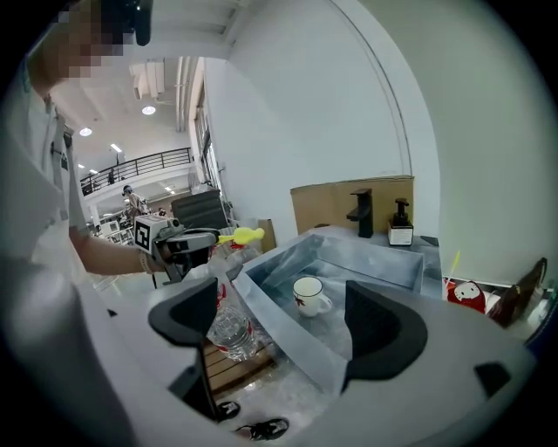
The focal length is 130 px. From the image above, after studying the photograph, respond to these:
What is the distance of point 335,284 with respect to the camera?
423 millimetres

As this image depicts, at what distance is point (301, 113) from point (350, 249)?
706 mm

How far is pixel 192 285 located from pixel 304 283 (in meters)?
0.332

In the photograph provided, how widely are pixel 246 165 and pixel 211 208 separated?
546mm

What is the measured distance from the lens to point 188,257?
261 mm

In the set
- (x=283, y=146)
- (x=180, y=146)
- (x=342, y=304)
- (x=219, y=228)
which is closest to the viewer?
(x=342, y=304)

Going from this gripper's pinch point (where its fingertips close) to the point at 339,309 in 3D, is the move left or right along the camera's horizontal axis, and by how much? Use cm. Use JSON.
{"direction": "right", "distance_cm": 18.1}

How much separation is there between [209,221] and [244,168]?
0.637 metres

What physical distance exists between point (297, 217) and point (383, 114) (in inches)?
26.50

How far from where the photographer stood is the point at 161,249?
0.692 ft

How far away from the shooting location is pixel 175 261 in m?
0.239

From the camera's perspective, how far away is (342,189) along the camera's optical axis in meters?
0.529

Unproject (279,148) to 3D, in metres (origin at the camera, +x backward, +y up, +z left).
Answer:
(-0.804, 0.465, -0.003)

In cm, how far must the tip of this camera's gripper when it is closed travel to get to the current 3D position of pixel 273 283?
40.0

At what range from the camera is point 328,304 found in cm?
27.4

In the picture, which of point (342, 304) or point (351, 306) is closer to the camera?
point (351, 306)

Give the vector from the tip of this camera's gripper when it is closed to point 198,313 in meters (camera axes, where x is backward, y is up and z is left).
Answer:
(0.052, 0.003, 0.036)

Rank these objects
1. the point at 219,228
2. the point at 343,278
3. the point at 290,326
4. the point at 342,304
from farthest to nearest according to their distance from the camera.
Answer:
the point at 219,228
the point at 343,278
the point at 342,304
the point at 290,326

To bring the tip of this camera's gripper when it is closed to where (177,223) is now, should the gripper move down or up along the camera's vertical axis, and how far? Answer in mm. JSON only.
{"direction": "up", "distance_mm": 44}

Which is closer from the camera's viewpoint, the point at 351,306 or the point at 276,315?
the point at 351,306

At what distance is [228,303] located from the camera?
55.9 centimetres

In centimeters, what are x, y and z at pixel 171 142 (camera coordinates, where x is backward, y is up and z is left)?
(-447.4, 349.5, 489.9)

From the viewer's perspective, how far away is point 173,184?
525.6 cm

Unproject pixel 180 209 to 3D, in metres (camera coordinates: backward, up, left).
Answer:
(-1.040, 0.088, 0.909)

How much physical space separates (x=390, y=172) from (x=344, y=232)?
0.972ft

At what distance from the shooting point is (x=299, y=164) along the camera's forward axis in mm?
718
